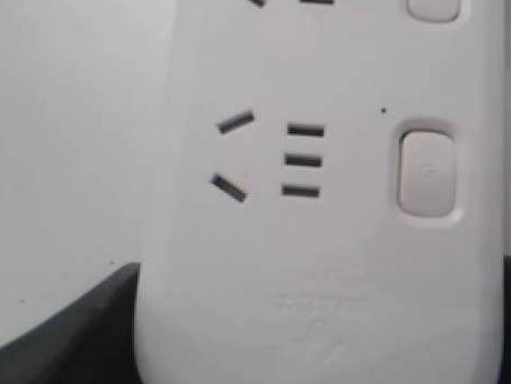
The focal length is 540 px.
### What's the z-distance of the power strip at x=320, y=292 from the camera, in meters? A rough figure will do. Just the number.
0.10

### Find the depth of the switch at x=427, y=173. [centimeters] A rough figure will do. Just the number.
11

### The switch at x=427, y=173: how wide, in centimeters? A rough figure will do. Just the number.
1

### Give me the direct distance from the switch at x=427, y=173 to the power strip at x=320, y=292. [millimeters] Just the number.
32

